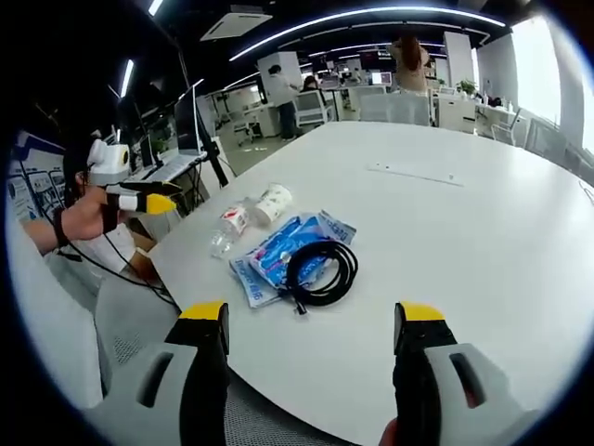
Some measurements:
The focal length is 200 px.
I need the length of the white paper cup at (275, 200).
[A] 2.4 cm
[B] 4.8 cm
[C] 18.7 cm
[D] 9.5 cm
D
Does the white paper cup at (275, 200) measure less than 11 cm from side to side?
[A] Yes
[B] No
A
